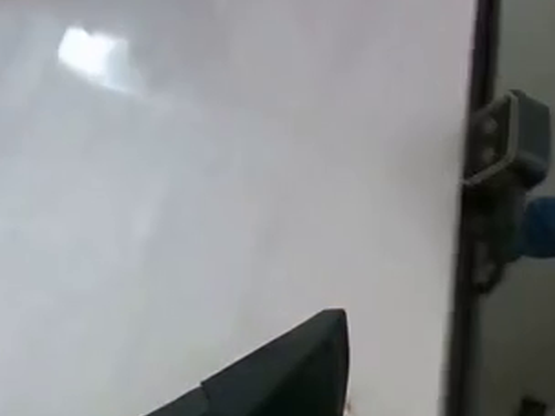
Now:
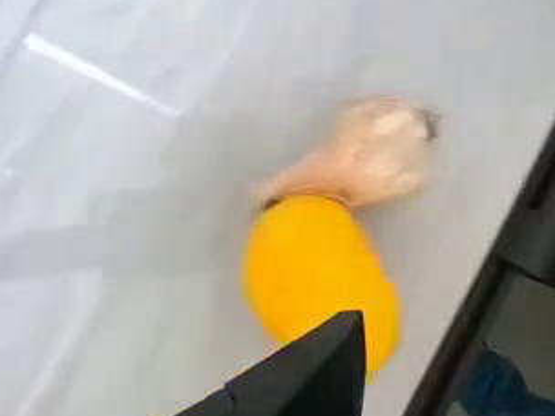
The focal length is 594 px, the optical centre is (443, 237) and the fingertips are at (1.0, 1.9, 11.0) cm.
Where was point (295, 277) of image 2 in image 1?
out of view
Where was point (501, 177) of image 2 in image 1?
[420, 408]
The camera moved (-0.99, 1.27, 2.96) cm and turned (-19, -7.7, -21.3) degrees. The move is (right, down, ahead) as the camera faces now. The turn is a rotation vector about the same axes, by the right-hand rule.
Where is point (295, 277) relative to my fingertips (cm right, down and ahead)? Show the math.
Match in image 1: out of view, so can't triangulate
Depth by eye ≈ 19.8 cm
Right of the camera = (x - centre x) × depth / focal length = (295 - 443) × 19.8 / 594 = -4.9 cm
Down from the camera = (y - centre y) × depth / focal length = (277 - 237) × 19.8 / 594 = 1.3 cm
From the fingertips = (right, down, depth) - fingertips = (-4.9, 1.3, 19.8) - (1.0, 1.9, 11.0) = (-5.9, -0.6, 8.8) cm
Between the fingers? no
